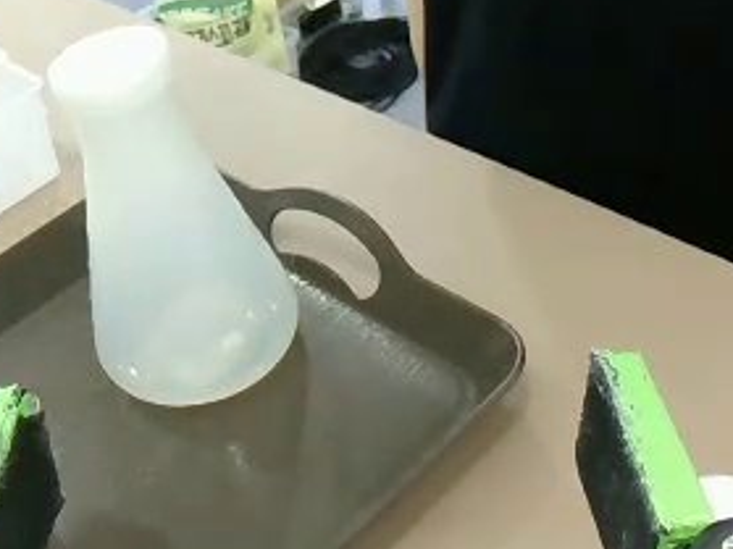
The range from the camera to pixel (526, 458) is 409mm.
The direct distance between pixel (6, 158) and pixel (576, 487) works out to 402mm.
From the lens, pixel (497, 179) is about 548mm away.
The estimated distance from pixel (526, 458) to pixel (332, 208) is 166mm.
Pixel (6, 158) sits deeper in the scene than pixel (576, 487), by 183mm.
Of the two, pixel (332, 208) and pixel (240, 158), the one nearest the camera is pixel (332, 208).
